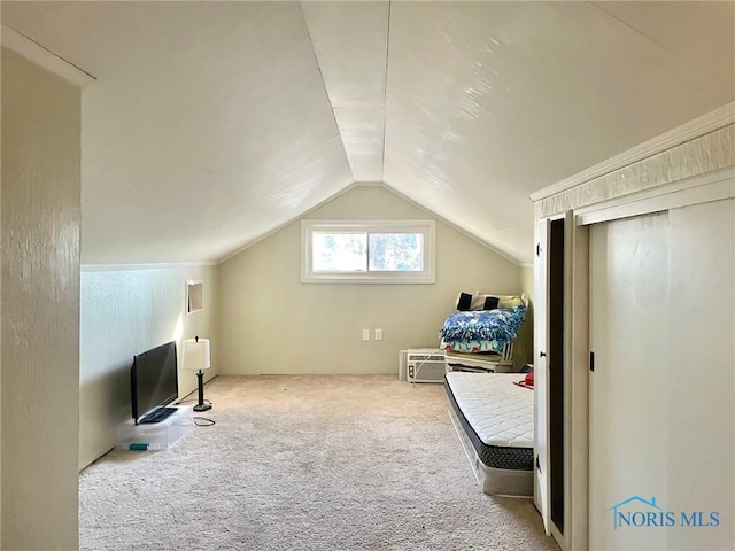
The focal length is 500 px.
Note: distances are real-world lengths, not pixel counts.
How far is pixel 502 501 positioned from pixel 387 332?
300 cm

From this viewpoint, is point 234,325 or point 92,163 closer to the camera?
point 92,163

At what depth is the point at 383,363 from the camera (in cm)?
554

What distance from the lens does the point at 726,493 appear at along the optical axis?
1.22 metres

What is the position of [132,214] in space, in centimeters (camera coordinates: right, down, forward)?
(-117, -31, 247)

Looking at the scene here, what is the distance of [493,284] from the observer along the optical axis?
550cm

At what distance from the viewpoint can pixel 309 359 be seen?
5551 mm

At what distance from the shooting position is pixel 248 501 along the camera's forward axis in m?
2.61

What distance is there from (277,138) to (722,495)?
2234mm

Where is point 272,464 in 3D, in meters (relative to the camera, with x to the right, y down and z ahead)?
(-0.59, 1.18, 3.09)

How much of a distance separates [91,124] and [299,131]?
1.23m

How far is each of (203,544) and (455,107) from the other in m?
2.17

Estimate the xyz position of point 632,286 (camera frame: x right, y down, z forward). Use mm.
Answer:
(923, 38, 1728)

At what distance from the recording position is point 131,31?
4.06ft

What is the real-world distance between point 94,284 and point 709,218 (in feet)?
10.4

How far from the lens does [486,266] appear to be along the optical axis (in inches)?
216

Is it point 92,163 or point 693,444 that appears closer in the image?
point 693,444

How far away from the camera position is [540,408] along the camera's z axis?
2.46 metres

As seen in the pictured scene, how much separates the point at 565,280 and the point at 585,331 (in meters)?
0.23

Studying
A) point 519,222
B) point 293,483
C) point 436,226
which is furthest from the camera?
point 436,226

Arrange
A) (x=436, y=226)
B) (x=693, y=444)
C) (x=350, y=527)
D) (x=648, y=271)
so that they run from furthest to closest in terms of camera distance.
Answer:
(x=436, y=226), (x=350, y=527), (x=648, y=271), (x=693, y=444)

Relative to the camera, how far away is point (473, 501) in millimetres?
2621

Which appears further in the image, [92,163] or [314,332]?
[314,332]
